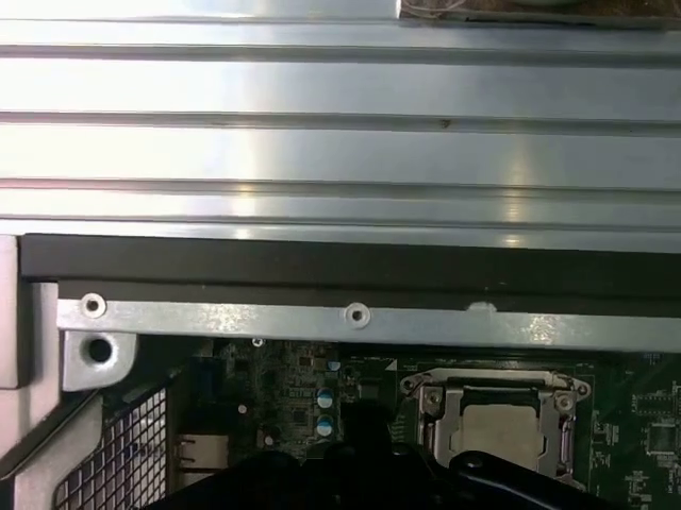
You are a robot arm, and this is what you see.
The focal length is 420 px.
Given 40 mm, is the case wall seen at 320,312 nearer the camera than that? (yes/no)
No.
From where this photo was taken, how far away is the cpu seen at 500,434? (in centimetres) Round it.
Around 22 cm.
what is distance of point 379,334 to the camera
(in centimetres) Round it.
Point 379,334 sits about 8 cm away.
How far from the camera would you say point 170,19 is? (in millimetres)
That's 249 mm.
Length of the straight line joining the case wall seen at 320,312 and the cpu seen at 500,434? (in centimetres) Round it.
That's roughly 19 cm.
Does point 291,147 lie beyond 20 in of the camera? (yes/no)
No.
